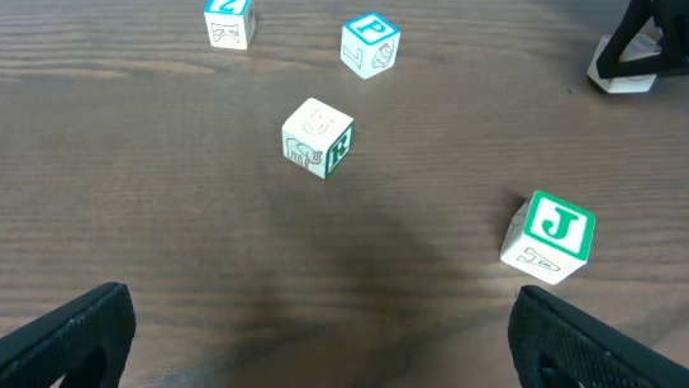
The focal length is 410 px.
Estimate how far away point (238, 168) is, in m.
0.25
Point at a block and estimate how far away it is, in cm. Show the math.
Position in the image: (550, 233)
Opposite edges: (534, 275), (566, 202)
Size in the image = √((566 − 534)² + (275 − 202)²) = 80 px
Actual size ≈ 4.0 cm
Distance from the camera = focal length × actual size / size in the image = 410 × 4.0 / 80 = 20.5 cm
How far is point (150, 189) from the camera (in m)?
0.24
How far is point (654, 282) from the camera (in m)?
0.21
